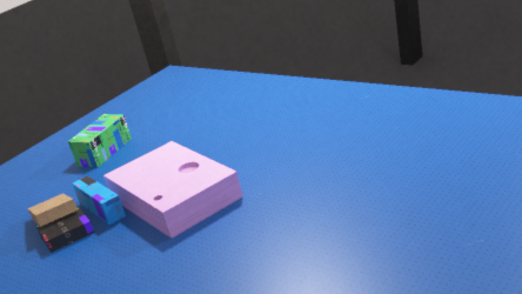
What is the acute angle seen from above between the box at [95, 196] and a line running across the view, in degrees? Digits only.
52
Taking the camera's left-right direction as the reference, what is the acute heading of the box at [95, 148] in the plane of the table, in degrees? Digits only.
64
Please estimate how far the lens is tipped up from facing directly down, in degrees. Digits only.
64
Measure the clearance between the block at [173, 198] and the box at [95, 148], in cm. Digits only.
13.2
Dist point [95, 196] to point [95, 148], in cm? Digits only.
20.2
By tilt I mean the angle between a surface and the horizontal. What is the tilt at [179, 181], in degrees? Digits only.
0
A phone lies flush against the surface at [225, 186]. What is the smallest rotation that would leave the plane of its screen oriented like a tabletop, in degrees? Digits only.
89
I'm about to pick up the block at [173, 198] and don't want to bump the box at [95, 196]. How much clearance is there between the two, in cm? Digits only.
1.3
